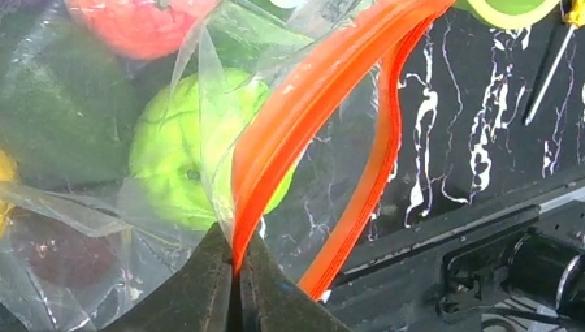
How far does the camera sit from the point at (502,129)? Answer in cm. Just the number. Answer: 51.1
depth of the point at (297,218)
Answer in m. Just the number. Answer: 0.405
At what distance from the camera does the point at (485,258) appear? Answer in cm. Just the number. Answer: 52.6
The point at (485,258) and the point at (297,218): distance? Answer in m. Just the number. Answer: 0.215
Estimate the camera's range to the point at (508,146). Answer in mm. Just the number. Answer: 521
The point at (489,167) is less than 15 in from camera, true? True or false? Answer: false
